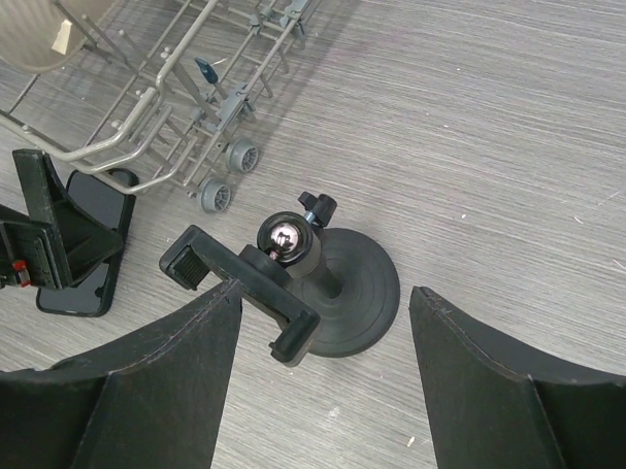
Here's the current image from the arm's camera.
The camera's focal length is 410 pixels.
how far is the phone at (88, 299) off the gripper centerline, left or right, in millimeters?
Left: 227 millimeters
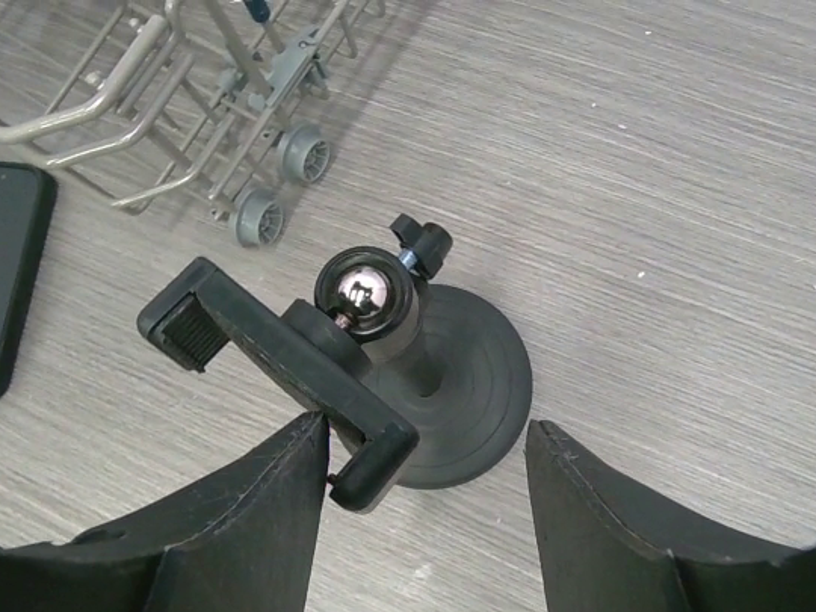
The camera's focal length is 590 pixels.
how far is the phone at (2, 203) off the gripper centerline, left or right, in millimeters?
Left: 268 millimeters
